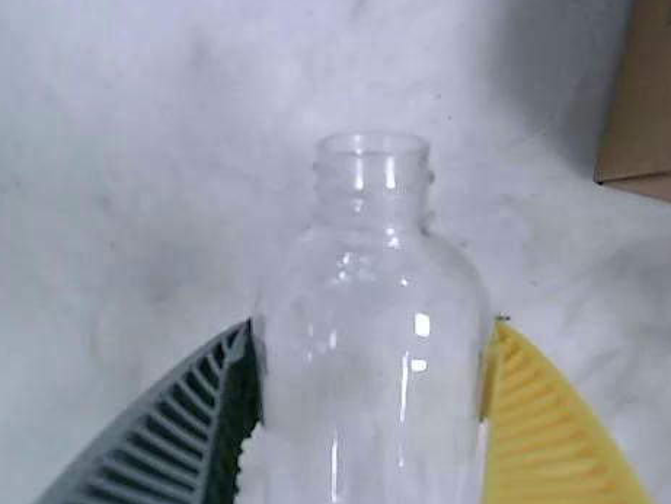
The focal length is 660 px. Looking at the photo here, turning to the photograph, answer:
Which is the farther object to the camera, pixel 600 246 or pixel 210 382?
pixel 600 246

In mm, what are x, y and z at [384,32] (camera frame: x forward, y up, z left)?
(157, 52, -12)

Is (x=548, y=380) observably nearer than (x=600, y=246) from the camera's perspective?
Yes

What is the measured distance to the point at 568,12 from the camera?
15.9 cm

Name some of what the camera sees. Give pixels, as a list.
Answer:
- held bottle (373, 388)

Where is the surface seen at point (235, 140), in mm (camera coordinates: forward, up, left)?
(155, 26, 24)

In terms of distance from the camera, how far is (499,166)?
158 millimetres

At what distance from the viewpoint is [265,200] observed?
0.511 feet

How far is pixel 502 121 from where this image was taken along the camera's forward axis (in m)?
0.158

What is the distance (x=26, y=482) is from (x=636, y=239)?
15.5 cm

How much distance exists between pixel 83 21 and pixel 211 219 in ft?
0.179

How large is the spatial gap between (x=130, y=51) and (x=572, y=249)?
0.115 meters

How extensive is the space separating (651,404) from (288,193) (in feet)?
0.334

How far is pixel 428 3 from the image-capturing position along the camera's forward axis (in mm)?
157

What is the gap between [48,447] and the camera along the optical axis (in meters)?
0.154

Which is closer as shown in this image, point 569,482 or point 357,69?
point 569,482

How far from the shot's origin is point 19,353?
0.504ft

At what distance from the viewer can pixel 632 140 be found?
0.143m
